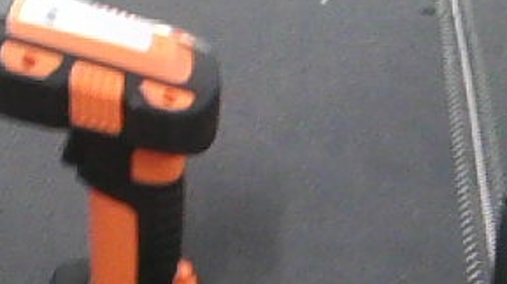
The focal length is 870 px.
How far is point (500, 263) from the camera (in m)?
0.108
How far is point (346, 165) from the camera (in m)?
0.561
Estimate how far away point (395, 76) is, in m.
0.652
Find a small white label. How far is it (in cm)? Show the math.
Location: (65, 14)
Edge pixels: (22, 3), (153, 36)
Size in the image = sqrt((153 - 22)^2 + (36 - 3)^2) = 135 px
True size: about 5.7 cm
Distance = focal length * true size / size in the image = 870 * 5.7 / 135 = 36.7 cm
